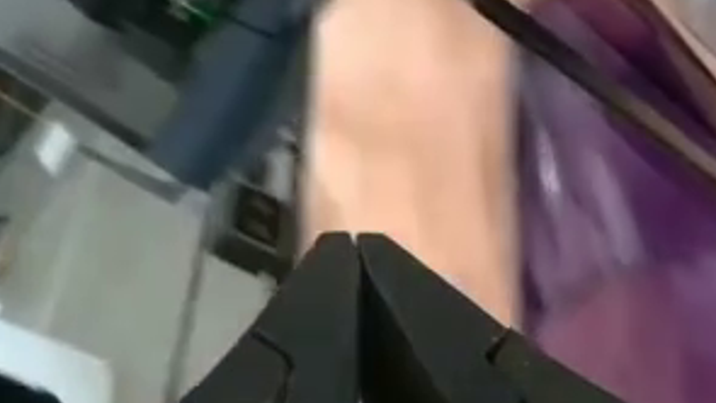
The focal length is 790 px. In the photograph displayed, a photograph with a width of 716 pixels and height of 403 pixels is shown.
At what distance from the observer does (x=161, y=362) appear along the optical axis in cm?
231.8

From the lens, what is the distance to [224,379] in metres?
0.07

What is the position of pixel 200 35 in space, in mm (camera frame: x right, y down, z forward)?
(-186, -195, 903)

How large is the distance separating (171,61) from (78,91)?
41.33 inches

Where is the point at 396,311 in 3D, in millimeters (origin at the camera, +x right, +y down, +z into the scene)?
(4, 11, 85)

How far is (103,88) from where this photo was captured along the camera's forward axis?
6.146ft

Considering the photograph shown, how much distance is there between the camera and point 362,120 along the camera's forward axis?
0.52 meters

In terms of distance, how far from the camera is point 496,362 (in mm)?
73

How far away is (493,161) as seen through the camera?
392 millimetres

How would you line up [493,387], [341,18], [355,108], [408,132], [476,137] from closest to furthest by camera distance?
[493,387]
[476,137]
[408,132]
[355,108]
[341,18]

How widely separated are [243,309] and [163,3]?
1.33m

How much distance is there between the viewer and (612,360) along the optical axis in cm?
29.2

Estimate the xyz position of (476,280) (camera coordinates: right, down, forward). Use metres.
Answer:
(0.052, 0.034, 0.364)

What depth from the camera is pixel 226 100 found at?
5.378 ft

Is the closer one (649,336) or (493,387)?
(493,387)

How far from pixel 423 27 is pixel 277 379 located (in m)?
0.46

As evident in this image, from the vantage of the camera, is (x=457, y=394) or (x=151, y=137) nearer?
(x=457, y=394)

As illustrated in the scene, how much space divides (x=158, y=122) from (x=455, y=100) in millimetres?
1581

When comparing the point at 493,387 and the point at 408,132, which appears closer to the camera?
the point at 493,387

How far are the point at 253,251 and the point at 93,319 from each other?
8.820ft

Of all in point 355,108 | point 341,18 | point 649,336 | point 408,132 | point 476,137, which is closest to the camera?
point 649,336

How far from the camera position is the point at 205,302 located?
2331 mm

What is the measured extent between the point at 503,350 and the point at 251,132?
162.3cm
